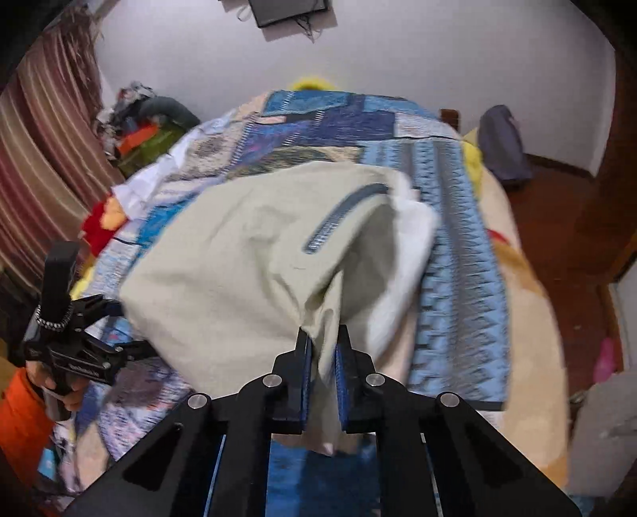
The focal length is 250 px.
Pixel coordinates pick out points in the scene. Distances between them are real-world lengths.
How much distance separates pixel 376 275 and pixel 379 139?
0.337 meters

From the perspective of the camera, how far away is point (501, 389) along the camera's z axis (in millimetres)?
123

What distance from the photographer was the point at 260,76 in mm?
1102

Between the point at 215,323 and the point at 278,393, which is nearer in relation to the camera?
the point at 278,393

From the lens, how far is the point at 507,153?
0.884m

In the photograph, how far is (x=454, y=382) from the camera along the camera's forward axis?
137 mm

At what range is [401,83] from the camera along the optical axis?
1.005m

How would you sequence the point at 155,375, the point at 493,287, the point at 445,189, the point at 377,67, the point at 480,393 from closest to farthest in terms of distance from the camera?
the point at 480,393, the point at 493,287, the point at 155,375, the point at 445,189, the point at 377,67

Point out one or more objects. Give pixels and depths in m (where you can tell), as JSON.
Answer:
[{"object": "grey zip", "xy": [338, 214]}, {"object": "dark bag", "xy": [504, 143], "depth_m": 0.876}, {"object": "striped curtain", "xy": [40, 159]}]

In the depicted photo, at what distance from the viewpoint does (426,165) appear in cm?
31.6

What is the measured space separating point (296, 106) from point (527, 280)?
68.0cm

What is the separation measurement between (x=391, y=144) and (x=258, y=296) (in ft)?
1.195

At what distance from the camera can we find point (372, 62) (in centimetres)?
94.1

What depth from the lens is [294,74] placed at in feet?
3.534

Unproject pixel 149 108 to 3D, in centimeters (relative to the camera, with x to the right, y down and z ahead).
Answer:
(-112.7, -105.3, 104.6)

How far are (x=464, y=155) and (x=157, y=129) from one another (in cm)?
177.8

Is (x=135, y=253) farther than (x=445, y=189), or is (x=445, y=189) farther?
(x=135, y=253)

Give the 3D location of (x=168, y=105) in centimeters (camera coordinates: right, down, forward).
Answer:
(-102.1, -109.1, 112.1)
